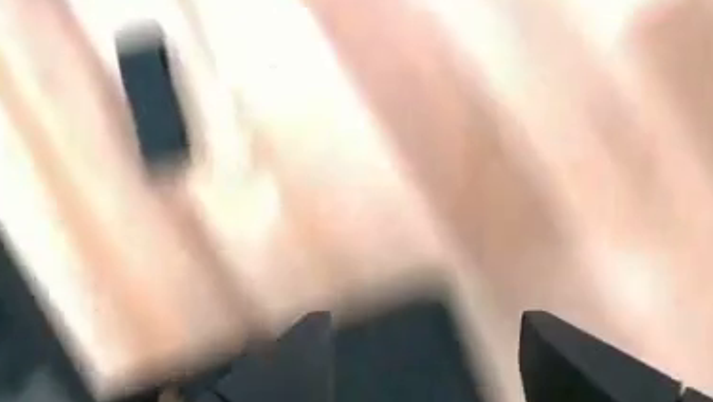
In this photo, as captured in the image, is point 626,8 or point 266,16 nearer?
point 626,8

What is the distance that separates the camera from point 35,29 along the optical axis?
0.29 meters

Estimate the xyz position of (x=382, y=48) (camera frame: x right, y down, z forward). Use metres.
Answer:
(0.011, -0.062, 0.252)

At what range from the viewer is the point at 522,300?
0.25 meters

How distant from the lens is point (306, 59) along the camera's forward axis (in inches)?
10.25

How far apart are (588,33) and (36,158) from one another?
0.25 metres

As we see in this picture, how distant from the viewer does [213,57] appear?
0.27 m

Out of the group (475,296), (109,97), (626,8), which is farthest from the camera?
(109,97)

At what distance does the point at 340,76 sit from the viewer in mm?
258

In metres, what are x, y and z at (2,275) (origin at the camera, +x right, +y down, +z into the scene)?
(-0.176, 0.037, 0.310)

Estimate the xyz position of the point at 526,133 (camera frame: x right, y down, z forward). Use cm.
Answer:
(6.7, -2.6, 24.2)

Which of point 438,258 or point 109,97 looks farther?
point 109,97

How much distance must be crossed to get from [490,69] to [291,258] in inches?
4.56

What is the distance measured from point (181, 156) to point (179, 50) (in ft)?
0.15

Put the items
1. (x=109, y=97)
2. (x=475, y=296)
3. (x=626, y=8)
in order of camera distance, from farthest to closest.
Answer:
1. (x=109, y=97)
2. (x=475, y=296)
3. (x=626, y=8)

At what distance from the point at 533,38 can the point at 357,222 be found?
0.335ft

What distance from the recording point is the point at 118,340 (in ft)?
0.98

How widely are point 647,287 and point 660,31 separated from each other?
0.320ft

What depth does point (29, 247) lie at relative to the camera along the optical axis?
0.30m

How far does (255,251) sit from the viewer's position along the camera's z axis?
0.28 m

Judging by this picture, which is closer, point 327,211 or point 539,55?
point 539,55

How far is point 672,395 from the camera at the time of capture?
7.0 cm

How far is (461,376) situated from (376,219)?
0.248ft
